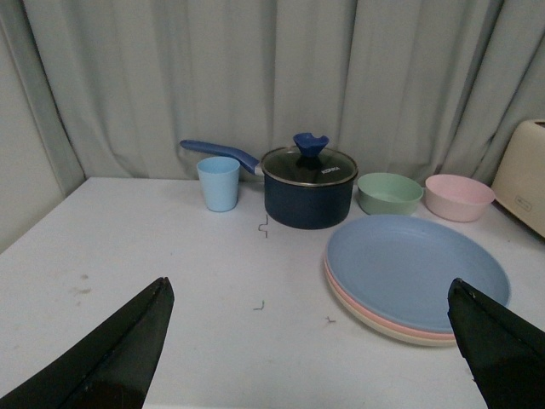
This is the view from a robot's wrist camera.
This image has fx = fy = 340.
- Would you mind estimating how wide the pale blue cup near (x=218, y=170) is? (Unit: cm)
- 6.4 cm.
